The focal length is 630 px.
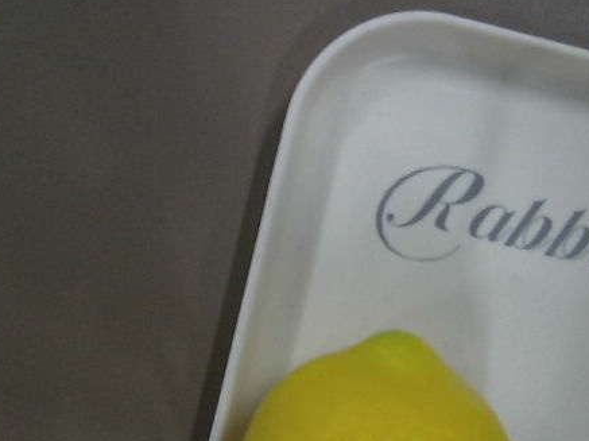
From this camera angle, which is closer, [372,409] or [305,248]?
[372,409]

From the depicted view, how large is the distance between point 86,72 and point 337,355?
10.0 cm

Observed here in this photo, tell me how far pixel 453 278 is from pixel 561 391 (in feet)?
0.143

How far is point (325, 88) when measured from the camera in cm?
16.4

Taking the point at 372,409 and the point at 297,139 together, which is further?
the point at 297,139

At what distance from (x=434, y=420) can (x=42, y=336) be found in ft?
0.354

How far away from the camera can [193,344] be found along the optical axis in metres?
0.173

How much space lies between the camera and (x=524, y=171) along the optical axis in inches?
6.66

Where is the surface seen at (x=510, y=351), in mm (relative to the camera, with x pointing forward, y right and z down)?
(171, 59, 36)

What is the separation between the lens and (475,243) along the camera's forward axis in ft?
0.558

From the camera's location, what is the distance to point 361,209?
0.170 metres

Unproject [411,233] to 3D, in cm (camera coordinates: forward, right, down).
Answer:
(17.0, 3.2, 0.4)

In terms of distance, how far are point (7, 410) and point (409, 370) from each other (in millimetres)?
111

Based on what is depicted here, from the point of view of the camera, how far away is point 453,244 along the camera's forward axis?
17.0cm

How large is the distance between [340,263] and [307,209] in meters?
0.017

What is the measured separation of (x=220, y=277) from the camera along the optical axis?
17.3cm

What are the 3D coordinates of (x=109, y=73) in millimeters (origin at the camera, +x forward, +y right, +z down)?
(171, -50, -40)

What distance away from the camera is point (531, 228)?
17.0 cm

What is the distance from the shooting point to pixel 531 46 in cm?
15.9

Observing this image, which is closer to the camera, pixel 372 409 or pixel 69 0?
pixel 372 409
